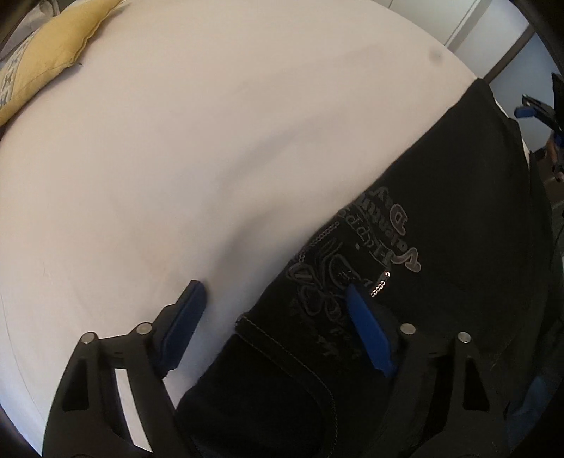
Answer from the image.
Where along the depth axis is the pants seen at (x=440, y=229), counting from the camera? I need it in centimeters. I'd estimate 13.3 centimetres.
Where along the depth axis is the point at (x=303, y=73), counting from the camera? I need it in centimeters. I'd estimate 16.1 centimetres.
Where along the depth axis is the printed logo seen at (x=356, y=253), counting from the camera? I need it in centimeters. I'd estimate 12.3 centimetres.
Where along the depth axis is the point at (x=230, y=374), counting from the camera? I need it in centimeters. I'd estimate 9.9 centimetres.
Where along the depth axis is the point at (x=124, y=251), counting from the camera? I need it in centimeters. I'd estimate 11.1 centimetres.
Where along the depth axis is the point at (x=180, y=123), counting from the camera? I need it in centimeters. I'd estimate 13.5 centimetres.
